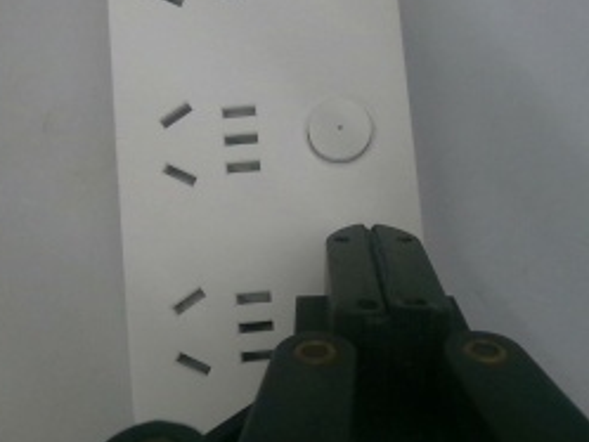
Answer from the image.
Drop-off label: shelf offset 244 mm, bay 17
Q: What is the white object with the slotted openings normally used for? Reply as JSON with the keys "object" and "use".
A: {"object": "power strip", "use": "supplying electricity to several plugged-in devices"}
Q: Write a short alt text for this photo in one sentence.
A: A dark robot gripper hovers over a white power strip on a plain pale surface.
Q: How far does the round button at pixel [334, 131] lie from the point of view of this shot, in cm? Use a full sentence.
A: The round button at pixel [334, 131] appears at a camera distance of 11.4 centimetres.
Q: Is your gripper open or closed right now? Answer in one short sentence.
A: Your gripper is closed, with its two fingertips together.
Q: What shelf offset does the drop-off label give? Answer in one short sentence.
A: The label gives a shelf offset of 244 mm.
